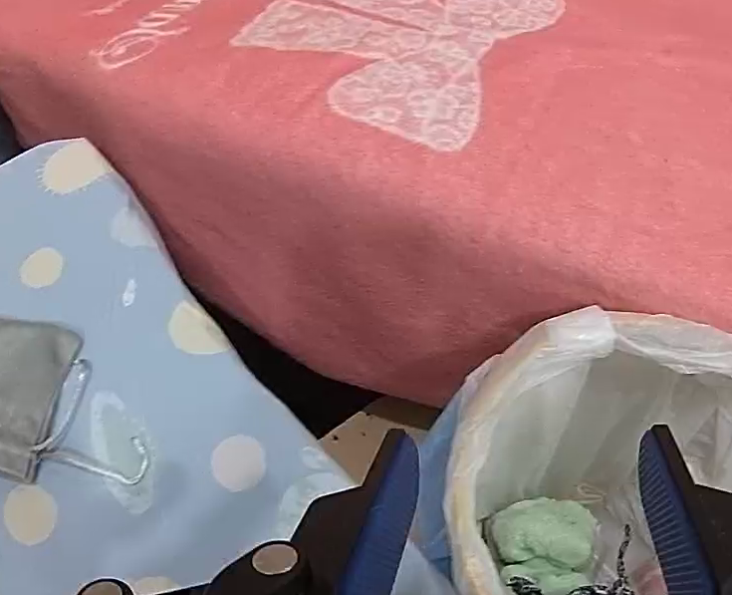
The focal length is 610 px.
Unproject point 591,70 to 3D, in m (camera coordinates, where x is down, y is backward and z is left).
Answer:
(-0.190, -0.457, -0.179)

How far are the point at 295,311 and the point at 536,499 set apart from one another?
25.4cm

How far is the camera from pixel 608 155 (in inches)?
15.65

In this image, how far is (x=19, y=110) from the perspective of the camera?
554 millimetres

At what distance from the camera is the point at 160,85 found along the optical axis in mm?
430

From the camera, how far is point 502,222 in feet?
1.191

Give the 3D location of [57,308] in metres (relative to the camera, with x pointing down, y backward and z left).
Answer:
(0.008, -0.361, 0.202)

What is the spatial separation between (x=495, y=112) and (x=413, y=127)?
0.212ft

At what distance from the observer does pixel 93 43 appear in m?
0.460

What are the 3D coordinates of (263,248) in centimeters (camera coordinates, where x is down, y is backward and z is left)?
(-3.7, -47.3, 8.1)

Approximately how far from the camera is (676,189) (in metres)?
0.381

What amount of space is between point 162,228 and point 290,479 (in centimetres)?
30.0

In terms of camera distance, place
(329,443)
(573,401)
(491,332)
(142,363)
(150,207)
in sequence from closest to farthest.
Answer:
(142,363) < (573,401) < (491,332) < (150,207) < (329,443)

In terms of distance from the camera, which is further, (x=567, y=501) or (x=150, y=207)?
(x=150, y=207)

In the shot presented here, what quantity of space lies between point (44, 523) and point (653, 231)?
40.1 cm

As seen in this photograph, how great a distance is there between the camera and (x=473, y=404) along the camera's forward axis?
1.012 feet

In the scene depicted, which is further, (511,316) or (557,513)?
(557,513)

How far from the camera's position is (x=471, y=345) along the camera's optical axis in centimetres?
44.1

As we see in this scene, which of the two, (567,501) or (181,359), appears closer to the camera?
(181,359)

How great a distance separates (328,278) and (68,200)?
209 mm

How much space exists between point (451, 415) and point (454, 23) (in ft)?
1.090

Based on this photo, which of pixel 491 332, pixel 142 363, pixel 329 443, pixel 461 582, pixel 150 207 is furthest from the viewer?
pixel 329 443

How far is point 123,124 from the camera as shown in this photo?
1.486 ft
